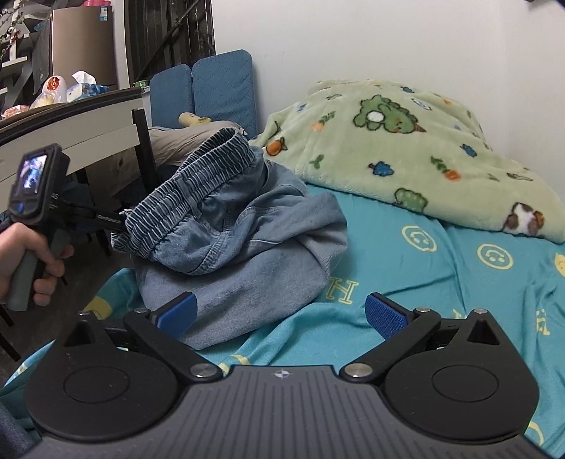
Please compare the green fleece blanket at (406, 152) and the elastic waistband at (198, 184) and say which is nearer to the camera.
A) the elastic waistband
B) the green fleece blanket
A
Calculate the distance from the elastic waistband at (198, 184) to the spot at (368, 251).
A) 17 centimetres
B) 7 centimetres
C) 27 centimetres
D) 11 centimetres
C
Let me know the depth of the turquoise bed sheet at (441, 275).
A) 21 centimetres
B) 12 centimetres
C) 34 centimetres
C
